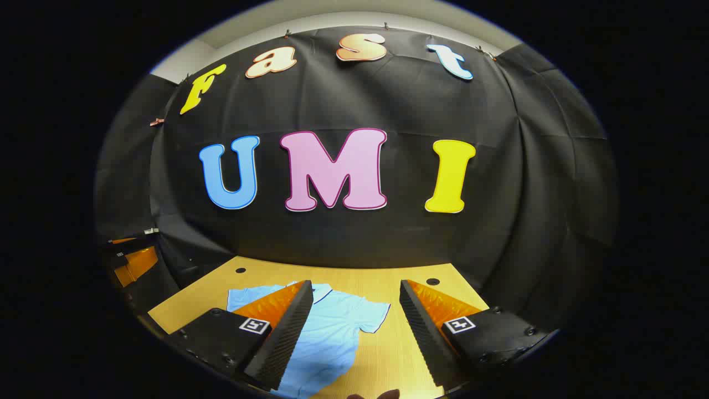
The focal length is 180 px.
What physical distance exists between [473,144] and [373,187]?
17.06 inches

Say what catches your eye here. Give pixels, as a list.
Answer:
- table [188,304]

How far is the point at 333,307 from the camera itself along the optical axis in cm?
46.7

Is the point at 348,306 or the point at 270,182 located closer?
the point at 348,306

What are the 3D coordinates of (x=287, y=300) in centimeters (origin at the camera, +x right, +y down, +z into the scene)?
(-4.9, 7.8, 10.5)

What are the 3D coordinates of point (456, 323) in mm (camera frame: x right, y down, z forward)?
(52, 69, 60)

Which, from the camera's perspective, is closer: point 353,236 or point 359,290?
point 359,290

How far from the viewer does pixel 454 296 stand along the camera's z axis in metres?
0.445

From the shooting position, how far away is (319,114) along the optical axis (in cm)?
52.9

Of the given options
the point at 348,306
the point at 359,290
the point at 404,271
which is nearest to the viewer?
the point at 348,306

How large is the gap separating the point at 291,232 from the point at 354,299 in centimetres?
37.4

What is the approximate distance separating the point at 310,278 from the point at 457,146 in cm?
79.9

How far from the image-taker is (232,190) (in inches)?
22.67

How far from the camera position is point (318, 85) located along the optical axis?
493mm

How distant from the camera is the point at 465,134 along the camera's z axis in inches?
20.53

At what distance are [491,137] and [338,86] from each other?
24.61 inches

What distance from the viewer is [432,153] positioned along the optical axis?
55.5cm

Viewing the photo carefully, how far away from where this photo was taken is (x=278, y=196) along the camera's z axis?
61.4cm
